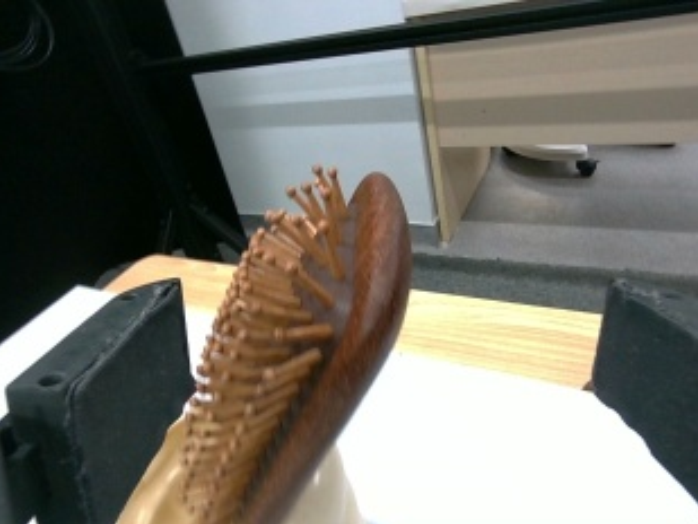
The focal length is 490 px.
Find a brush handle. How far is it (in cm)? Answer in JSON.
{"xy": [380, 254], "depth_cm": 11.2}
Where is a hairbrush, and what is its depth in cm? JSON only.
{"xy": [308, 319], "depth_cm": 10.6}
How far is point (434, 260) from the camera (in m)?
1.538
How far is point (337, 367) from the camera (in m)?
0.109
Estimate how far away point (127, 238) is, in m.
1.555
